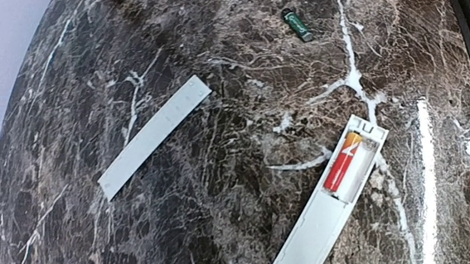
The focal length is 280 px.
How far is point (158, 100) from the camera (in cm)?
27.0
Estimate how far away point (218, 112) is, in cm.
24.7
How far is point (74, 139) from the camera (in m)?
0.298
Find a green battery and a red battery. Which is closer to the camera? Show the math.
Green battery: pixel (290, 16), depth ≈ 24.4 cm
Red battery: pixel (352, 140), depth ≈ 18.7 cm
Compare the depths: 18.7 < 24.4
Closer to the camera: red battery
